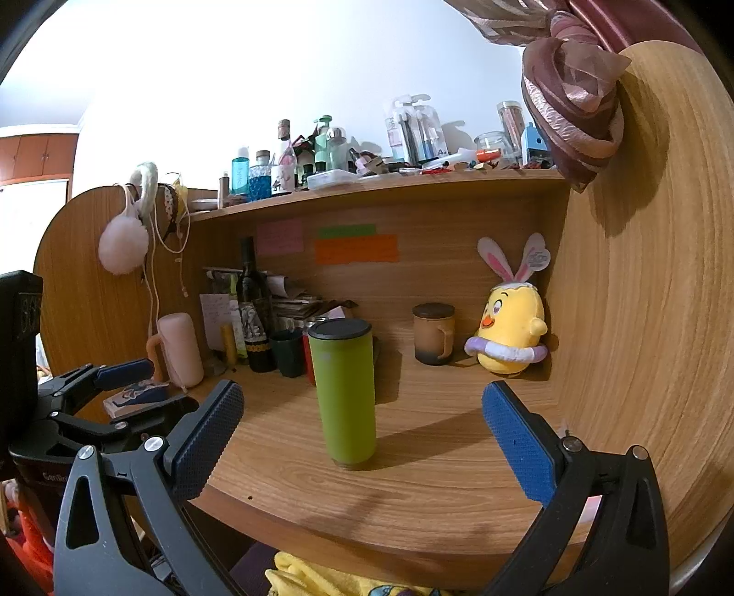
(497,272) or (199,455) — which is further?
(497,272)

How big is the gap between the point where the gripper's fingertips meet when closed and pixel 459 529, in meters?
0.218

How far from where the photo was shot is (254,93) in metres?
0.644

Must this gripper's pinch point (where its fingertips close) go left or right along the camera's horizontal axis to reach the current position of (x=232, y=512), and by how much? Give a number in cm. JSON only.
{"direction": "left", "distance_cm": 15.2}

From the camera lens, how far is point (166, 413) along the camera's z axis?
0.111 m

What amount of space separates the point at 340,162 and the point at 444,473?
0.562m

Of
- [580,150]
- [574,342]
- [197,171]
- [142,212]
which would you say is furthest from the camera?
[197,171]

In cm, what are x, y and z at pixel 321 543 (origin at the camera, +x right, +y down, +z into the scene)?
(-4.2, 25.1, 21.7)

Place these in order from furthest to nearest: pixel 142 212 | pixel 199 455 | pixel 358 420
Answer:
pixel 142 212 > pixel 358 420 > pixel 199 455

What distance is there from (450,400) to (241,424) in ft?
1.154

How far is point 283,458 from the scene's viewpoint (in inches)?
12.94

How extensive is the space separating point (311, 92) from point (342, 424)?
0.787 metres

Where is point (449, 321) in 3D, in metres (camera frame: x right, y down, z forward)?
(0.178, 0.032, 0.552)

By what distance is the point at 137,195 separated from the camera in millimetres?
426

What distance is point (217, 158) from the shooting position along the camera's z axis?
0.731 meters

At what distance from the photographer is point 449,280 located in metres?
0.615

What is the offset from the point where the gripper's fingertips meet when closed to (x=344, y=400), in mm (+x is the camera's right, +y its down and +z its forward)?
(-19, 60, 149)

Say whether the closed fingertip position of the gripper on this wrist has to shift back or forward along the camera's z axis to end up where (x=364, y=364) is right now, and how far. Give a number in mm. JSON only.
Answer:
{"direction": "forward", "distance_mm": 146}

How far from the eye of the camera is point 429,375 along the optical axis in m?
0.543

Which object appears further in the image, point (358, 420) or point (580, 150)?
point (358, 420)

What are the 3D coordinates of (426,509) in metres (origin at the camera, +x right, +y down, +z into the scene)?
(0.068, 0.214, 0.235)

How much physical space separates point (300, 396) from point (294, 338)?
0.456ft

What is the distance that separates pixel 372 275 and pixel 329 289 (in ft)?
0.390

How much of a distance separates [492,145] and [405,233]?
0.281m

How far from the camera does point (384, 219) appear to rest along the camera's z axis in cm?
62.5

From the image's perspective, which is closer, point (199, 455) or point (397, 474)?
point (199, 455)

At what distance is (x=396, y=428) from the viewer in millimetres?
387
